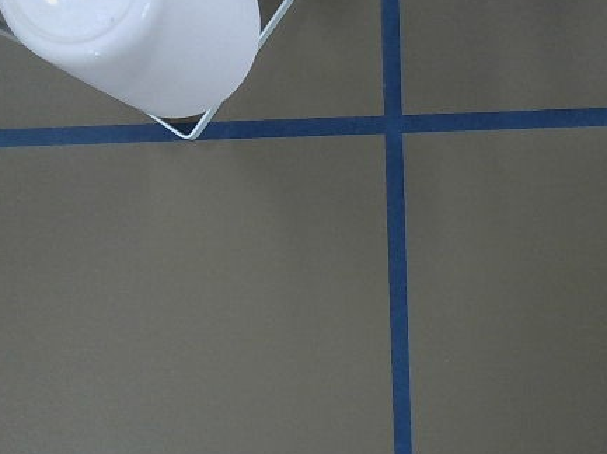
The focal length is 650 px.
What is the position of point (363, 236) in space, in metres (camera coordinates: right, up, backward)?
(0.034, -0.005, -0.364)

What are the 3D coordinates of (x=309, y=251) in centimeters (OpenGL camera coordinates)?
(0.3, -1.4, -36.6)

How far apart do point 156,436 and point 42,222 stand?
137 millimetres

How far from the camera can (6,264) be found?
1.225 feet

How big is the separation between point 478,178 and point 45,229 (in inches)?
9.61

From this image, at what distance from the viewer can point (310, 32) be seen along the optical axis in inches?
14.04

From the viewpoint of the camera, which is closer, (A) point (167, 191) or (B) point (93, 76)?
(B) point (93, 76)

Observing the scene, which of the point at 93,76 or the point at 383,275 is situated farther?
the point at 383,275

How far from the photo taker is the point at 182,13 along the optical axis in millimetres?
215

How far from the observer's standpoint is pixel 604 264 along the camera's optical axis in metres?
0.359

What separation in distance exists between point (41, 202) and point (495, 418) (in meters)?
0.283

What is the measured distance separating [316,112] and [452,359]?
15.8 cm

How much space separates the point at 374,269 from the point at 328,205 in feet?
0.146

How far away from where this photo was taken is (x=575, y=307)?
36.1 centimetres

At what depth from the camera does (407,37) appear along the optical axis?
35.4cm

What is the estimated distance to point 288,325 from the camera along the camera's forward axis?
1.211 feet

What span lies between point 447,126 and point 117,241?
196 mm

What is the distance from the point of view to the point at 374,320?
0.367m

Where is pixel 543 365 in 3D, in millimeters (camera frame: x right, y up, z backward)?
(134, -77, -364)

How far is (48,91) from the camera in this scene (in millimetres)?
365
